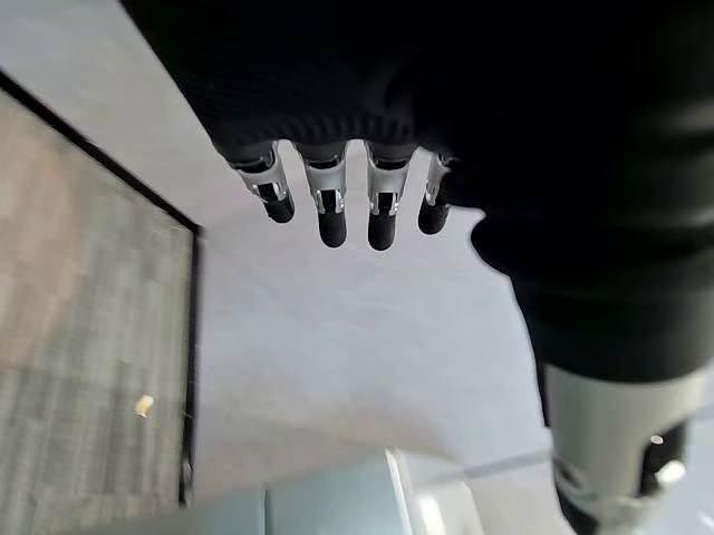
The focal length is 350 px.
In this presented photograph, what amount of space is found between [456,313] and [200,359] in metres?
0.763

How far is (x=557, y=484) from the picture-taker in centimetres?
10.7

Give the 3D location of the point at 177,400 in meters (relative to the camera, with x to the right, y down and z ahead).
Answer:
(-0.563, 0.337, 1.046)

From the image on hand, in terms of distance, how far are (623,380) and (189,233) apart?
1459 millimetres

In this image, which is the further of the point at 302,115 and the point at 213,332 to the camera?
the point at 213,332

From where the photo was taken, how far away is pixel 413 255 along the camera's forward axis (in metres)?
0.972

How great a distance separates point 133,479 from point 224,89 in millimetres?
1140

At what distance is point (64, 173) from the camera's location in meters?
0.997

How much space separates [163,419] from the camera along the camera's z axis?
102.6 cm

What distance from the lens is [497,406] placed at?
0.761m

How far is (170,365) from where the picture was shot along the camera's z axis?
3.663 ft

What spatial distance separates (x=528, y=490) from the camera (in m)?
0.687

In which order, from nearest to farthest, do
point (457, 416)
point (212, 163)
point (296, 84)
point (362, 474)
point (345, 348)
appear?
point (296, 84)
point (362, 474)
point (457, 416)
point (345, 348)
point (212, 163)

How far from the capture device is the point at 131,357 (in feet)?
3.303

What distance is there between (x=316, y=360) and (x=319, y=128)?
0.898m

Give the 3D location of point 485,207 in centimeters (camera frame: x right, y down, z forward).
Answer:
(2.3, -1.5, 6.6)

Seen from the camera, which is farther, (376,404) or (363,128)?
(376,404)

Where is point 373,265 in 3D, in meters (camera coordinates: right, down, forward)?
(0.022, -0.066, 0.998)

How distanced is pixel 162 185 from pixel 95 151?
0.719ft

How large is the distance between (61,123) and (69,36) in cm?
26.4

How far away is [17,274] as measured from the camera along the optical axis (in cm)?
80.1

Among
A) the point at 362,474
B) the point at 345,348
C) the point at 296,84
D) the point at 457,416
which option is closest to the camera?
the point at 296,84

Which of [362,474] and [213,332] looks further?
[213,332]
